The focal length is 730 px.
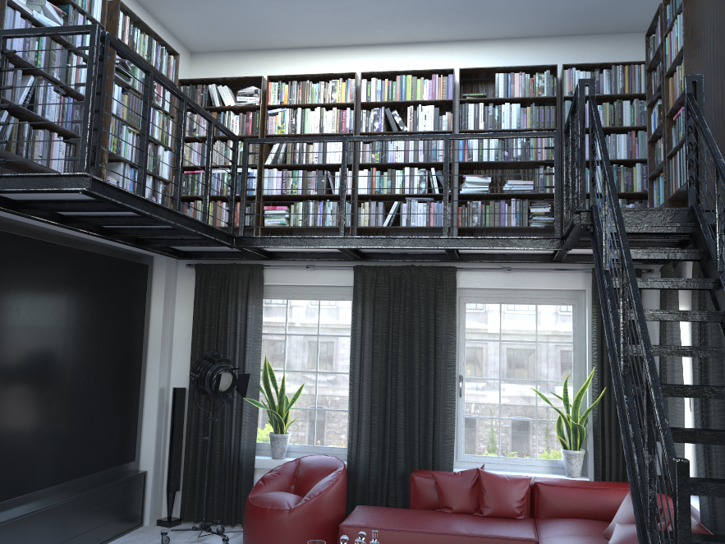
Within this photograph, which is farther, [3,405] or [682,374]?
[682,374]

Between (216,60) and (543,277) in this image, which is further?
(216,60)

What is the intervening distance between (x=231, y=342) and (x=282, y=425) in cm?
89

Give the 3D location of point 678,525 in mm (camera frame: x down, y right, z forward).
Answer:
(760, 950, 2207)

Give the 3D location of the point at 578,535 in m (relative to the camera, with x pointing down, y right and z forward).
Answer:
(1.86, 1.53, 5.20)

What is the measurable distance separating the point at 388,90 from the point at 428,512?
364 cm

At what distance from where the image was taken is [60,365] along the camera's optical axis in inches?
214

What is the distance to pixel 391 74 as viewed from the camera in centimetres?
665

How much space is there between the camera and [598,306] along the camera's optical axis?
6.20 meters

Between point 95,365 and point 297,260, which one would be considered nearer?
point 95,365

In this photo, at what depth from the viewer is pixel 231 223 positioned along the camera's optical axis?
5950 millimetres

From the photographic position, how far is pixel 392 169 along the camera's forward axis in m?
6.52

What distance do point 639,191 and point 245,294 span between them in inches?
142

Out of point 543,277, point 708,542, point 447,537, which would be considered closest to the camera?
point 708,542

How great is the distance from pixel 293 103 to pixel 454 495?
3.73 metres

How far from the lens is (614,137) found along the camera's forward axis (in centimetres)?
617

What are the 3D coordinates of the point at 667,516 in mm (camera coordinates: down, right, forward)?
(1617, 2019, 4868)

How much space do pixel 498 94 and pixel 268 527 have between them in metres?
4.09

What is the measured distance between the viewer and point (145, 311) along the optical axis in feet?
22.0

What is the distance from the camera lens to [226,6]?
624 cm

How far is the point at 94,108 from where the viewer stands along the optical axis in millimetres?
3975

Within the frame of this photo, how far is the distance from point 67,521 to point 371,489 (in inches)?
96.3

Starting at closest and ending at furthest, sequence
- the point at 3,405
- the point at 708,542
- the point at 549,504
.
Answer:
the point at 708,542 < the point at 3,405 < the point at 549,504
